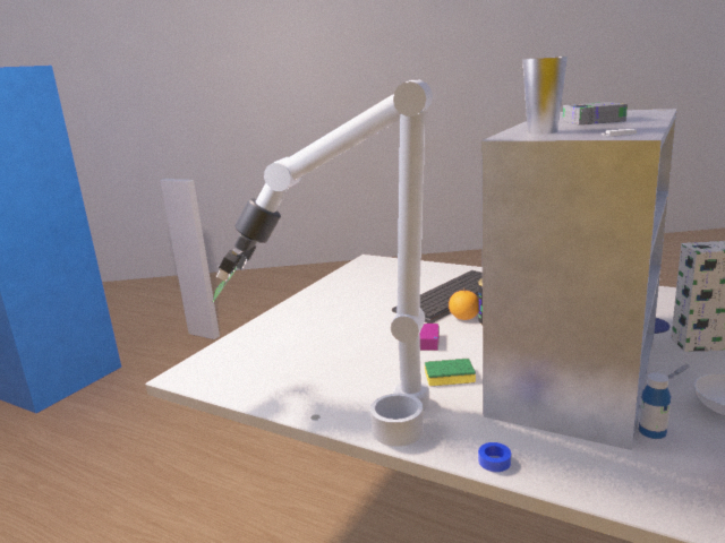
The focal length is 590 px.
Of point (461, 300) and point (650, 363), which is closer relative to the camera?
point (650, 363)

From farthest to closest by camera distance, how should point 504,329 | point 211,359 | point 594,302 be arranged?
point 211,359, point 504,329, point 594,302

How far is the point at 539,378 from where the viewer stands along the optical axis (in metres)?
0.982

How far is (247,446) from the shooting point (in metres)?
2.437

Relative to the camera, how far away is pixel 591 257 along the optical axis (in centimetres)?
87.6

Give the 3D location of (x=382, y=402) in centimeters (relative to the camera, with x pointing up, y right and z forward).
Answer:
(-23.5, 3.6, 105.5)

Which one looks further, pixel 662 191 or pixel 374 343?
pixel 374 343

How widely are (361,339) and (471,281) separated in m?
0.433

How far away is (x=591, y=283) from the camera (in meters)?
0.888

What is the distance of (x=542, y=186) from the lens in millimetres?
878

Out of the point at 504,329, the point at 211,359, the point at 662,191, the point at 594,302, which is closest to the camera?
the point at 594,302

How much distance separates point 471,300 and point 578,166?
2.046ft

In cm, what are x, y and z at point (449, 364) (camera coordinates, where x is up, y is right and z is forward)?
(-19.1, 17.7, 119.9)

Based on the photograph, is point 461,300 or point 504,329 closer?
point 504,329

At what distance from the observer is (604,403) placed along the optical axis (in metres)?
0.940

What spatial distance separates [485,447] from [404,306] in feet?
0.879

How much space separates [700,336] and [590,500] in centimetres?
56.2

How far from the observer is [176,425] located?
103.09 inches

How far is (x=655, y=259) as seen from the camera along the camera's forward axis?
1.235 metres

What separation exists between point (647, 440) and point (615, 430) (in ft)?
0.217

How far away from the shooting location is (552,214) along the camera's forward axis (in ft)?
2.900

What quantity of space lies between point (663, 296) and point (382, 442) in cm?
92.1

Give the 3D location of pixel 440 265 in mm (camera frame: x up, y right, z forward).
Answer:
(20, 246, 1865)
